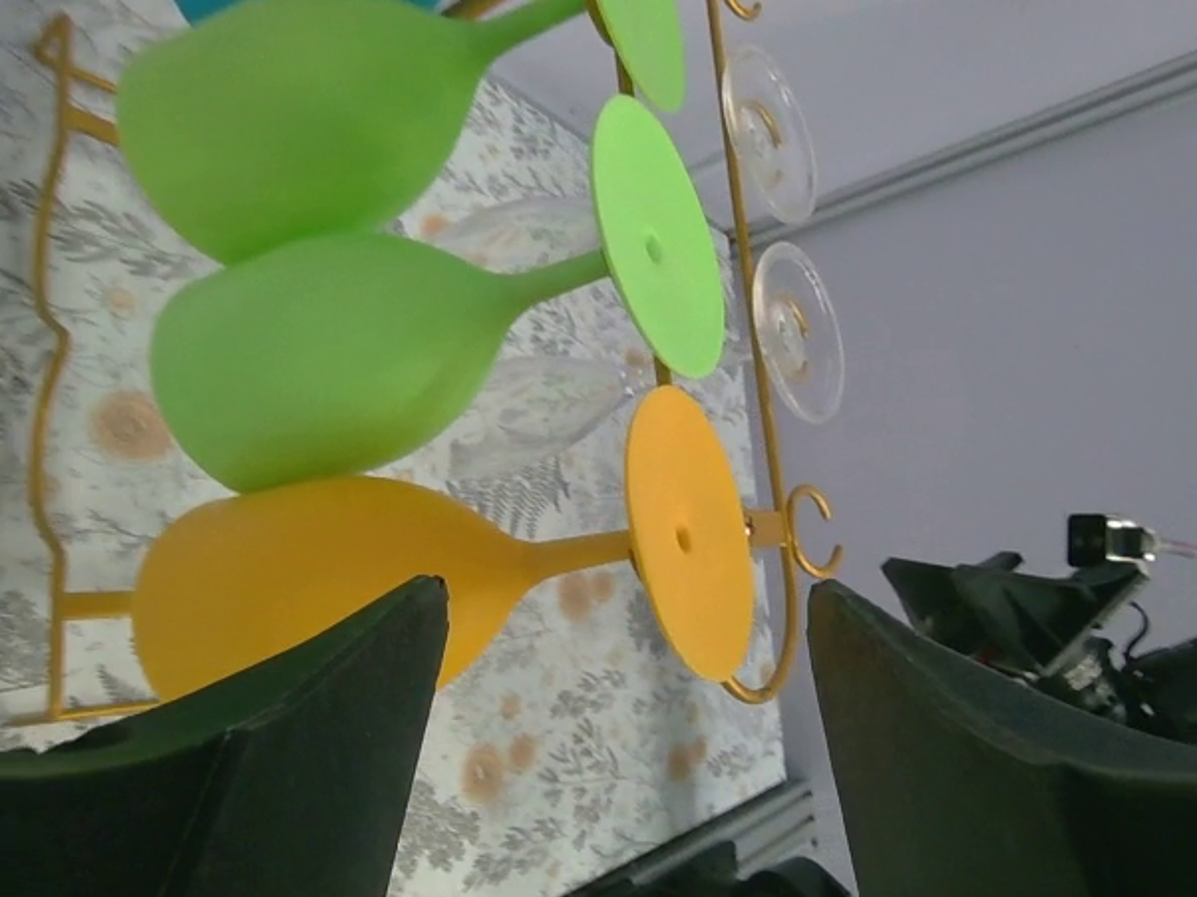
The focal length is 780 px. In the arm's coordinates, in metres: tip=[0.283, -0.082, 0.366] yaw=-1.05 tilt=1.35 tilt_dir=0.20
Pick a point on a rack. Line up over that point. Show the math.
Rack: pixel (770, 528)
Where the gripper would land: (279, 629)
Error right in the image ≈ 0.117 m
Error up in the image ≈ 0.039 m
Image right, in the arm's axes = (cos(yaw), sin(yaw)) = (cos(-1.05), sin(-1.05)) = (0.498, -0.867)
Image up, in the arm's axes = (-sin(yaw), cos(yaw)) = (0.867, 0.498)
Move = error right × image right + error up × image up = 0.117 × (0.498, -0.867) + 0.039 × (0.867, 0.498) = (0.092, -0.082) m
New position = tip + move = (0.283, -0.082) + (0.092, -0.082) = (0.375, -0.164) m
Distance to move = √(0.092² + (-0.082)²) = 0.123 m
Already lined up (within 0.02 m)? 0.123 ≥ 0.02, so no
